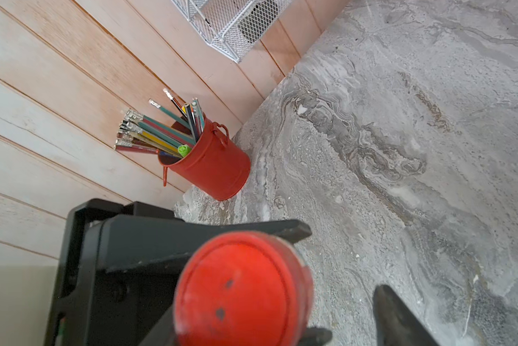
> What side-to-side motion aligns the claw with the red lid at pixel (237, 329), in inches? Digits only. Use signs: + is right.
-0.5
